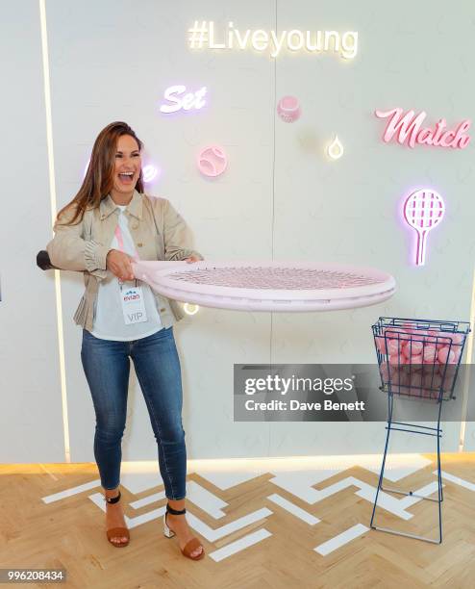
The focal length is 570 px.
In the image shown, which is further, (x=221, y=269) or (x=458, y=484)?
(x=458, y=484)

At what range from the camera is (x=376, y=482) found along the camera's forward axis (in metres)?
2.51

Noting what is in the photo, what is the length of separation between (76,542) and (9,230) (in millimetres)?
1278

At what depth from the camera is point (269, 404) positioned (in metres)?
2.66

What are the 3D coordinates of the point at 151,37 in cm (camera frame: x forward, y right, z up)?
(232, -35, 105)

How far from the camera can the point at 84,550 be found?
200 cm

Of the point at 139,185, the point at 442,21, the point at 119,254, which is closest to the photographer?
the point at 119,254

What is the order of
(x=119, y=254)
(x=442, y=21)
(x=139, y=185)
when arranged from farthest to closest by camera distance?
(x=442, y=21) → (x=139, y=185) → (x=119, y=254)

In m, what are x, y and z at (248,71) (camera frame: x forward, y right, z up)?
(2.38, 0.05, 0.93)

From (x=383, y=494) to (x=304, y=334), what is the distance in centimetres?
76

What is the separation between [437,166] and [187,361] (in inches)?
55.9

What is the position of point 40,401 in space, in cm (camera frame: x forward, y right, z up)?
(256, -89, -48)

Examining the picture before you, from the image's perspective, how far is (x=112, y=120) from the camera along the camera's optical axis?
7.75ft

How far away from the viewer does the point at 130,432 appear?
2609 millimetres

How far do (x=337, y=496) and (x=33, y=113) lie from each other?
6.65 feet

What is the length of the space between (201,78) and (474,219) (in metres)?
1.38

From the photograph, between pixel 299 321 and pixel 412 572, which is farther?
pixel 299 321

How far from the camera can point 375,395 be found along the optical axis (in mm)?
2711

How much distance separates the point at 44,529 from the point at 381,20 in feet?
8.04

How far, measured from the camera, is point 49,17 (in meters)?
2.28

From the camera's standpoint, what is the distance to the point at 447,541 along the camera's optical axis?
6.77 ft

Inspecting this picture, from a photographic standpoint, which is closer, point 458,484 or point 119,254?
point 119,254

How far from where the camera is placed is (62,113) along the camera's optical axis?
2.33m
